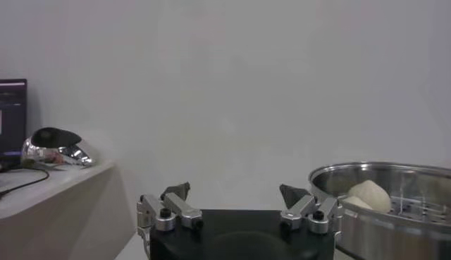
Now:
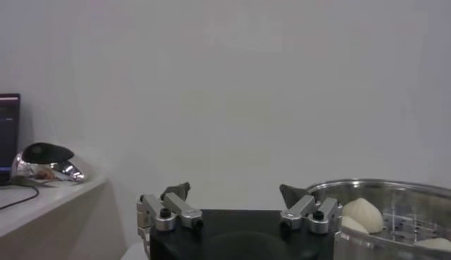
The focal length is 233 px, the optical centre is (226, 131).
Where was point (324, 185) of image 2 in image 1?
[332, 168]
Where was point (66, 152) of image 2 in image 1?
[74, 137]
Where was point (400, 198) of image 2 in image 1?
[409, 182]
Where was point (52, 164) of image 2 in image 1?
[60, 149]
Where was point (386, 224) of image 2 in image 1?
[394, 206]
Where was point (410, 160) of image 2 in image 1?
[420, 145]
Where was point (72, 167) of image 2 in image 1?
[80, 151]
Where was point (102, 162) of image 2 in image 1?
[109, 146]
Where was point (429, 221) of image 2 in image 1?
[438, 203]
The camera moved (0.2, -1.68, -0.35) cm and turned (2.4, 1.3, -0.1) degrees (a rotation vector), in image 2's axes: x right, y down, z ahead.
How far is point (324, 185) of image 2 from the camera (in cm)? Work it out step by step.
Same point in image 1: (332, 168)
Lens distortion: small
Without the rotation = (332, 168) rotated by (-2.4, -1.3, 0.1) degrees = (326, 178)
Parallax in y = 178 - 185 = -7 px, too small to triangulate
Depth by eye ≈ 49.1 cm
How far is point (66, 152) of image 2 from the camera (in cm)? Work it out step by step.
Same point in image 1: (74, 137)
Lens distortion: small
Without the rotation = (74, 137) rotated by (-2.4, -1.3, 0.1) degrees = (66, 147)
Parallax in y = 147 - 152 = -5 px, too small to triangulate
Depth by eye ≈ 62.6 cm
